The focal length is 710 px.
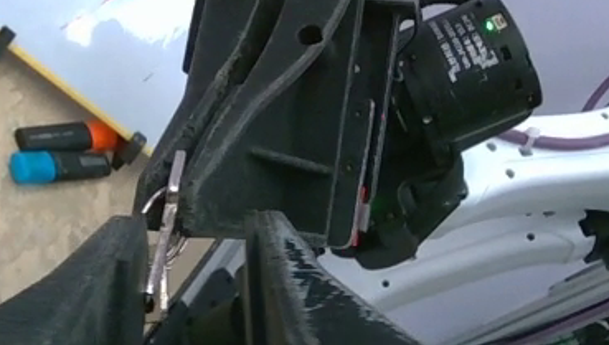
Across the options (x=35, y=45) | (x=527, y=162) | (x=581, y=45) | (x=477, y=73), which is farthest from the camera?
(x=581, y=45)

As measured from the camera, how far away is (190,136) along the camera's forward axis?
179 millimetres

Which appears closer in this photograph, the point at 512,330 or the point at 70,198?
the point at 70,198

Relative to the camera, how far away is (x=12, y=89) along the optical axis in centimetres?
59.4

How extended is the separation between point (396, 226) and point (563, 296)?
52.3 cm

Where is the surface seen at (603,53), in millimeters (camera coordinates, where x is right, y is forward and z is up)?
(290, 715, 118)

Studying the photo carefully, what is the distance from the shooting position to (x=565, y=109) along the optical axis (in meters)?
0.747

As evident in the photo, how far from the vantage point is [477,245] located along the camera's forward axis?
523 mm

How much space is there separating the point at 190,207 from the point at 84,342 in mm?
80

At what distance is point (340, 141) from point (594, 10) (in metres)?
0.564

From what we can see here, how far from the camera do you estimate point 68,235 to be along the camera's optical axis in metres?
0.572

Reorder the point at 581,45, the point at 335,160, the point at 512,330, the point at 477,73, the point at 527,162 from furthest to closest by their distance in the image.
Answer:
the point at 512,330
the point at 581,45
the point at 527,162
the point at 477,73
the point at 335,160

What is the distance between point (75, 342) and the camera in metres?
0.082

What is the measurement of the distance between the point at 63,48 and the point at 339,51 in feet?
1.443

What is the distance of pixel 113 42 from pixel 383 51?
427 mm

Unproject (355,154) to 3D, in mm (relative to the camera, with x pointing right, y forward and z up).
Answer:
(16, 236, 6)

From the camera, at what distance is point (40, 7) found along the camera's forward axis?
1.922 ft

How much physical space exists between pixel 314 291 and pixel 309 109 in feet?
0.431

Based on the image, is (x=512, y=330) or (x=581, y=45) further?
(x=512, y=330)

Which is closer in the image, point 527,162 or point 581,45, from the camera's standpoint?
point 527,162

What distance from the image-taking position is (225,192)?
184mm

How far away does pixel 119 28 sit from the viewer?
62.0 centimetres

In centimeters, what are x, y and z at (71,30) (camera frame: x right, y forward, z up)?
(-20.6, 60.1, 12.5)
